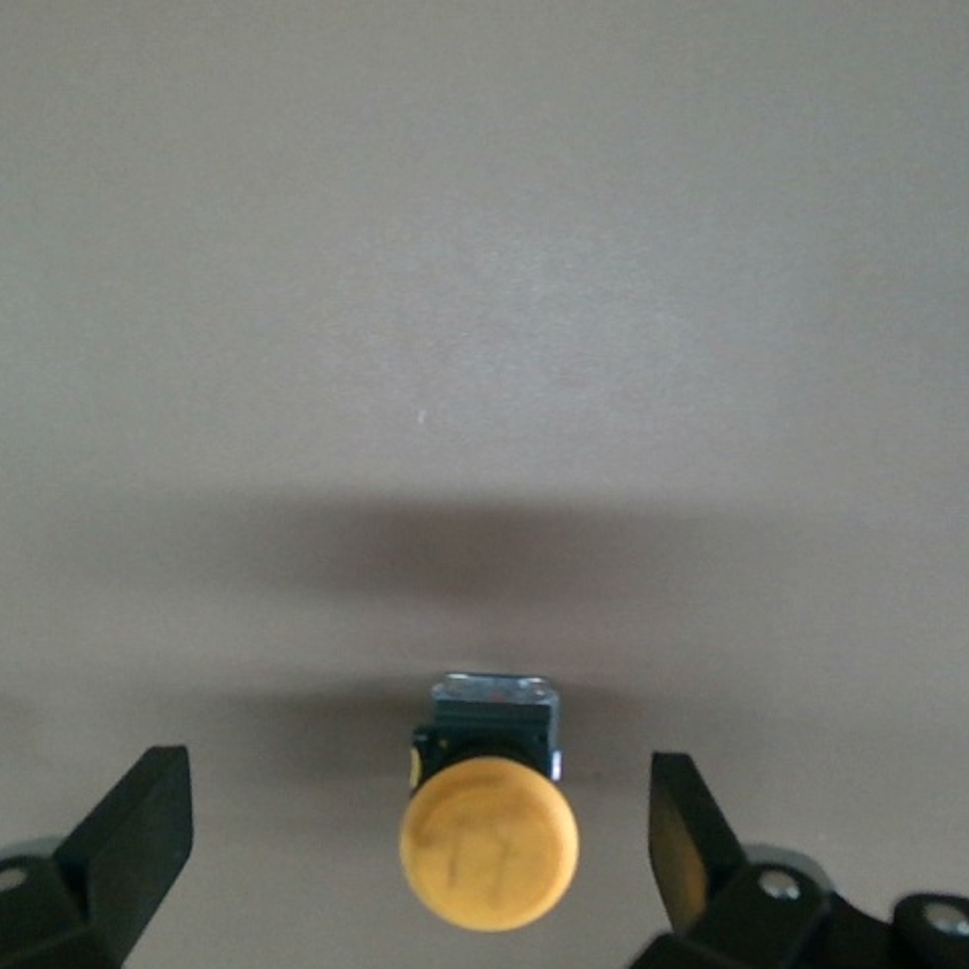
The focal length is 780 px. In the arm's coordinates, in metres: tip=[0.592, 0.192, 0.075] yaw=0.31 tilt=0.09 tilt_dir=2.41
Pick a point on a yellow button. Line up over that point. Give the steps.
Yellow button: pixel (489, 838)
Where the gripper would land: (448, 693)
Error right in the image ≈ 0.012 m
Error up in the image ≈ -0.018 m
Image right, in the arm's axes = (cos(yaw), sin(yaw)) = (cos(0.31), sin(0.31)) = (0.952, 0.305)
Image up, in the arm's axes = (-sin(yaw), cos(yaw)) = (-0.305, 0.952)
Move = error right × image right + error up × image up = 0.012 × (0.952, 0.305) + (-0.018) × (-0.305, 0.952) = (0.017, -0.013) m
New position = tip + move = (0.592, 0.192) + (0.017, -0.013) = (0.609, 0.179) m
Distance to move = √(0.017² + (-0.013)²) = 0.021 m
Already lined up (within 0.02 m)? 0.021 ≥ 0.02, so no
